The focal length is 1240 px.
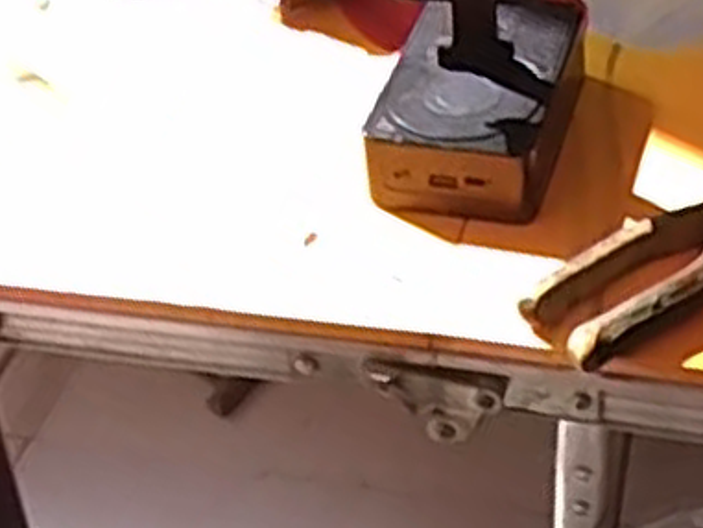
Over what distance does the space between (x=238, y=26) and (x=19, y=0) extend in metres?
0.122

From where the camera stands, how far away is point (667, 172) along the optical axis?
0.544m

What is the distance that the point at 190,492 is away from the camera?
3.923ft

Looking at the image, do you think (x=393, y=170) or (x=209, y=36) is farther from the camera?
(x=209, y=36)

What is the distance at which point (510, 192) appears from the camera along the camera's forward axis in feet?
1.684

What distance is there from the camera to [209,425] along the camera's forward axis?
46.79 inches

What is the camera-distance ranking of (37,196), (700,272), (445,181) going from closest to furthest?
(700,272), (445,181), (37,196)

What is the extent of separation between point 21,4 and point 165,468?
60.4cm

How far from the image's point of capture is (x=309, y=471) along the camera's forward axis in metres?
1.152

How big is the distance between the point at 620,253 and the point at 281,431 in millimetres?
719

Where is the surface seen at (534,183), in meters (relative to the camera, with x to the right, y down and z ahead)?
(0.076, -0.034, 0.517)

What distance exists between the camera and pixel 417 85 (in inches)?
21.43

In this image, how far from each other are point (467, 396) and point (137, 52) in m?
0.305

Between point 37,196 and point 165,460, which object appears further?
point 165,460

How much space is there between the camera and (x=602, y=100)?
589 mm

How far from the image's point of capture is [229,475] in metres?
1.186

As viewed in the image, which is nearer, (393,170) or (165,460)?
(393,170)

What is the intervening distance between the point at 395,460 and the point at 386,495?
0.106 ft

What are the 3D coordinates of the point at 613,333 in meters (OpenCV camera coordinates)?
(0.097, 0.026, 0.458)

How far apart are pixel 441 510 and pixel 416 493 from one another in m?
0.030

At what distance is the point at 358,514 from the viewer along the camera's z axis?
112.2 centimetres

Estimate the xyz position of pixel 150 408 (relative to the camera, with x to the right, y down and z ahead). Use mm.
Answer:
(-192, 138, 1201)

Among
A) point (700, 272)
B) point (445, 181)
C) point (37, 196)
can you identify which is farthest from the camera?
point (37, 196)
